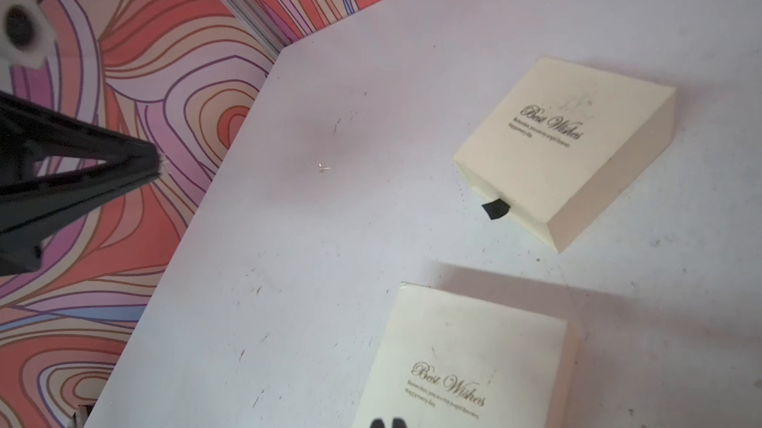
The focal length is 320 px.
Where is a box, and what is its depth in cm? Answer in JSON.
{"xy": [580, 127], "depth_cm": 16.7}
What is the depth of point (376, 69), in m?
0.39
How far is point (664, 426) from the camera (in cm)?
13.1
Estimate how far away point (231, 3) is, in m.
0.60
